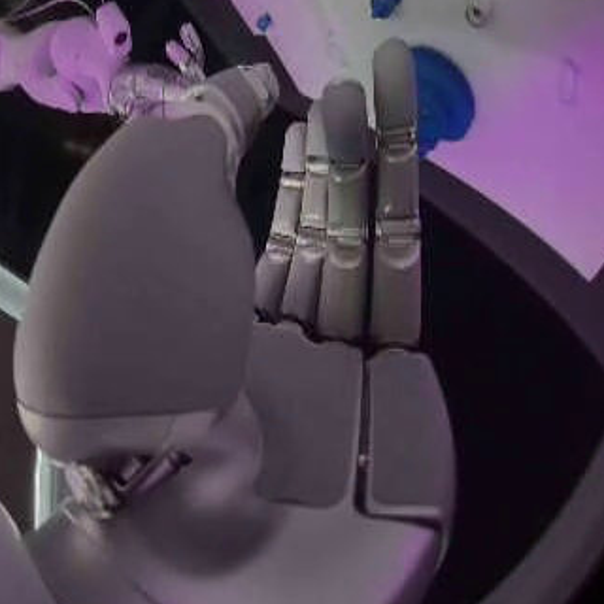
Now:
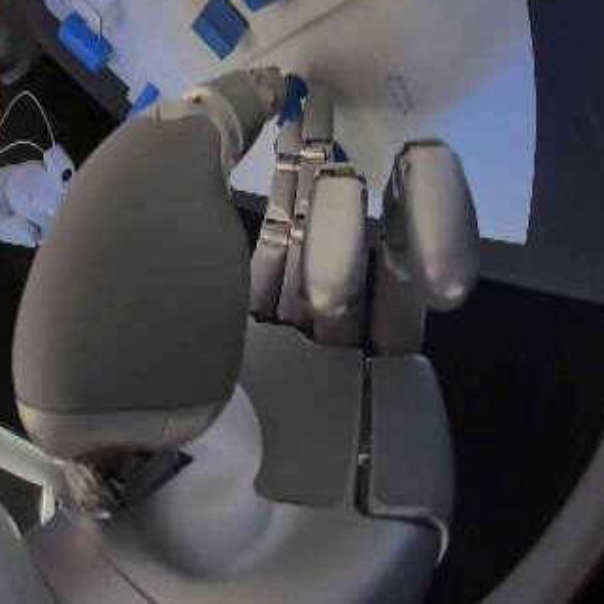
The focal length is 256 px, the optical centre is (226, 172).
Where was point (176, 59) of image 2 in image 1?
out of view
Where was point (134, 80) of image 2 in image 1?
out of view
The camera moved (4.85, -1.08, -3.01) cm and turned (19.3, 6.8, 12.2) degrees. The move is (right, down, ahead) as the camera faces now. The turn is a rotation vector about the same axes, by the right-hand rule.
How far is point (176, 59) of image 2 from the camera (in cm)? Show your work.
Match in image 1: out of view, so can't triangulate
Estimated depth ≈ 20.5 cm
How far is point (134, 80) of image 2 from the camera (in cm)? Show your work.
Match in image 1: out of view, so can't triangulate
Estimated depth ≈ 31.1 cm
